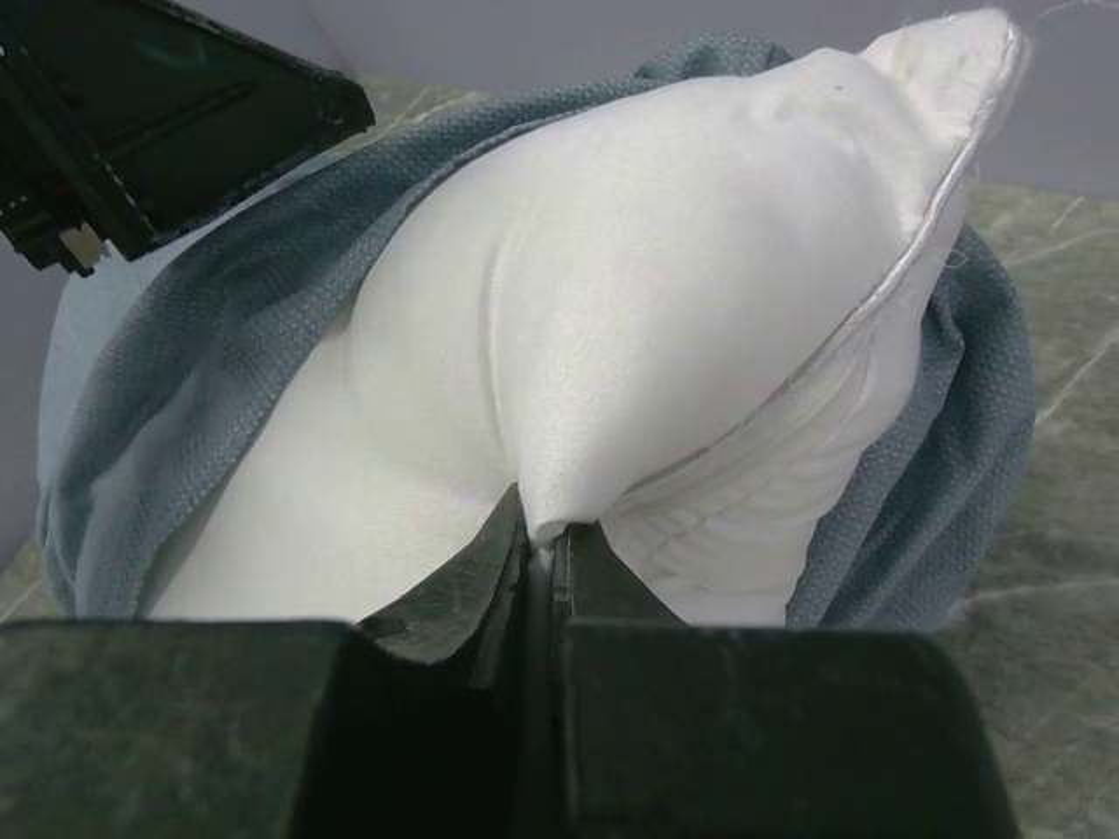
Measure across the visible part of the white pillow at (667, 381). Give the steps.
True size ≈ 12.5 cm
Opposite edges: (423, 202), (833, 503)
Apparent size = √((833 − 423)² + (503 − 202)²) = 509 px
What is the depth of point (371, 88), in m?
0.754
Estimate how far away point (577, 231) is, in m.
0.141
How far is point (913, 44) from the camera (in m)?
0.149
